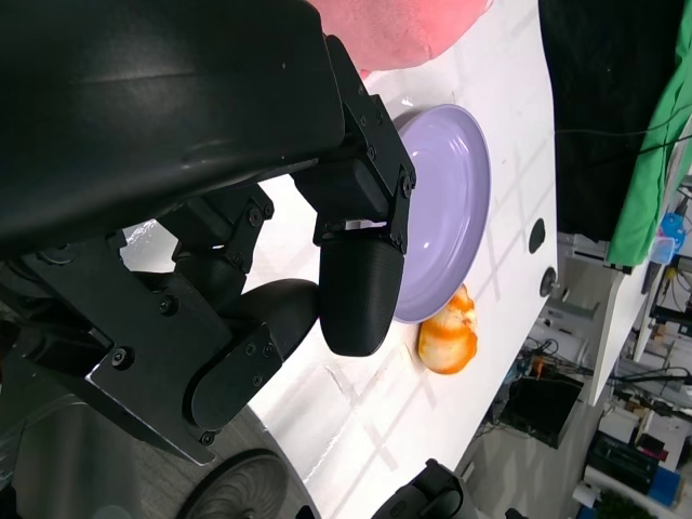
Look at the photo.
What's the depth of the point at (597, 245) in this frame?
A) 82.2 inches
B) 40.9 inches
B)
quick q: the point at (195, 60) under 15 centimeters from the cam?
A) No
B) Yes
B)
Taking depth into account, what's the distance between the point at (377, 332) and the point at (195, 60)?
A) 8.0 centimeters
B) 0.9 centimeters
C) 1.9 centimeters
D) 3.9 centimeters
A)
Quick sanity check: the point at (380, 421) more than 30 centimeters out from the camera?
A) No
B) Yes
B)
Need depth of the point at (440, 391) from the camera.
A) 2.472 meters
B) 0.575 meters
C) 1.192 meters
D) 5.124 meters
B)
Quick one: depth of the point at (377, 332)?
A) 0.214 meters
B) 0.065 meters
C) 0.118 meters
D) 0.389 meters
C)
